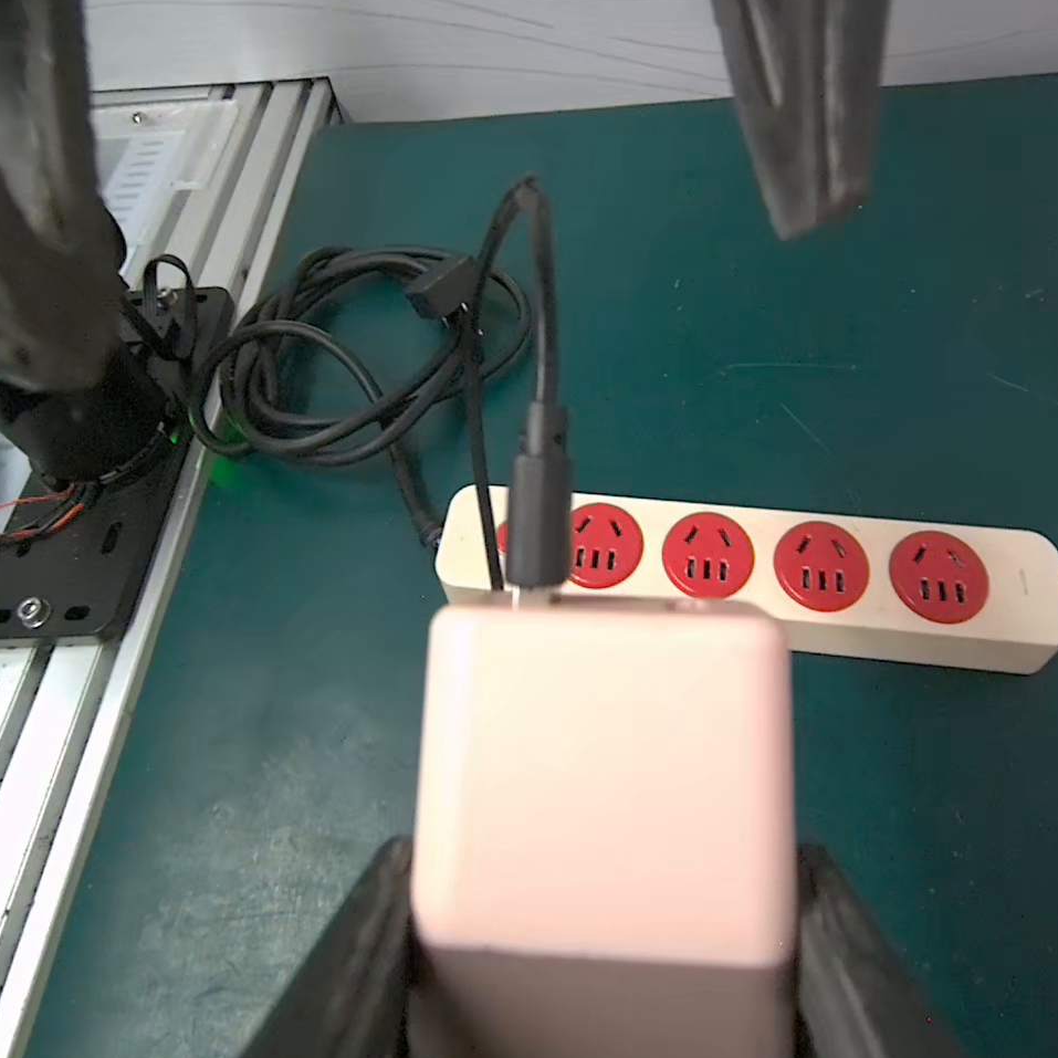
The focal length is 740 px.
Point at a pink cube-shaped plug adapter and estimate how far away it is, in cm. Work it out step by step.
Location: (601, 808)
Edges: (416, 842), (795, 850)
Span in the image = √((795 - 416)² + (850 - 842)²) = 379 px
Actual span ≈ 4.1 cm
Distance from the camera = focal length × actual span / span in the image = 740 × 4.1 / 379 = 8.0 cm
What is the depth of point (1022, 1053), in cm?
24.4
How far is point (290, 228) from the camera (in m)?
0.49
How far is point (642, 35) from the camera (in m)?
0.55
